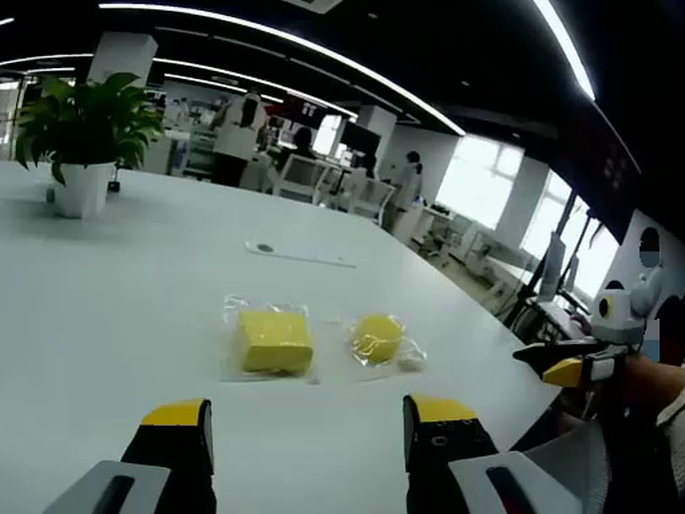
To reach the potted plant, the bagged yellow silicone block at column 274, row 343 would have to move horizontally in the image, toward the left.
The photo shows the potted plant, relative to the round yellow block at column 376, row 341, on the left.
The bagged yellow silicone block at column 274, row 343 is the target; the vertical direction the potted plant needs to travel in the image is down.
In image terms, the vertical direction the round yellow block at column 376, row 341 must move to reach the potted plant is up.
